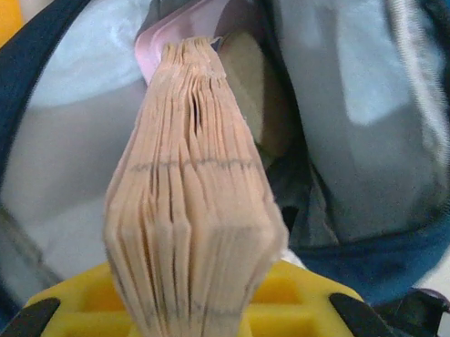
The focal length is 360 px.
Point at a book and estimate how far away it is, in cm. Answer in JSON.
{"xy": [195, 231], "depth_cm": 5.4}
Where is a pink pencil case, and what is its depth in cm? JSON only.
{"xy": [226, 10], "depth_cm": 30.6}
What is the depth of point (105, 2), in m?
0.27
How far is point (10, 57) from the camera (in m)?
0.20
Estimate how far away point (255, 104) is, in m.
0.33
